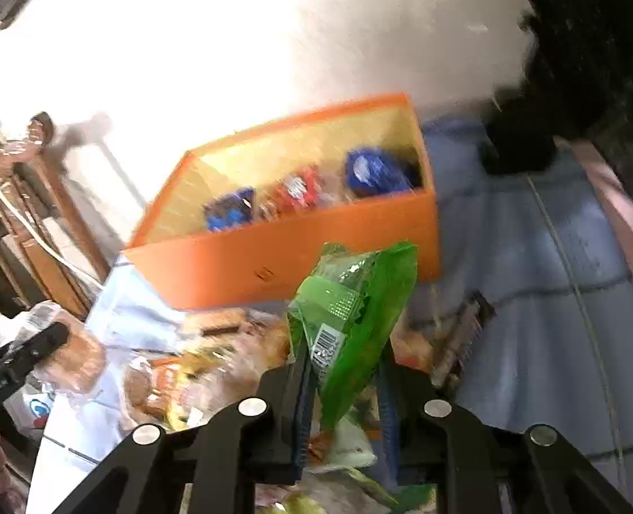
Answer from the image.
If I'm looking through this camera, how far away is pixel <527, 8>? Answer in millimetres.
310 mm

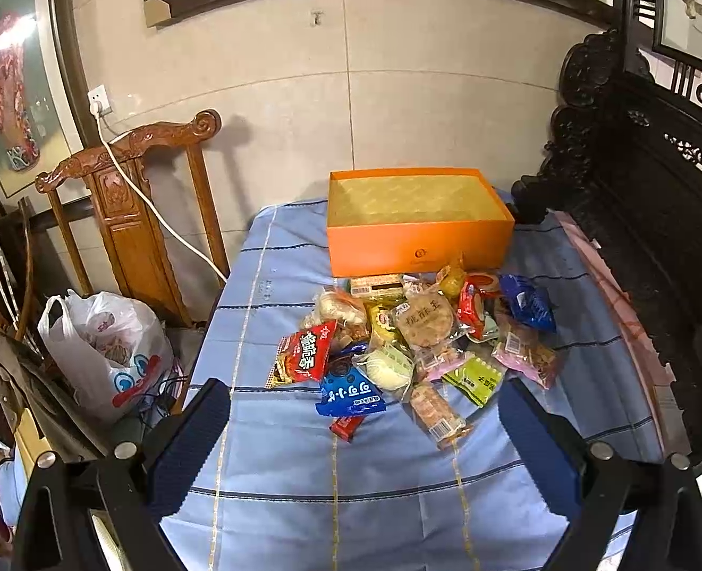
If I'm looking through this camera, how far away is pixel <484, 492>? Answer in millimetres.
319 mm

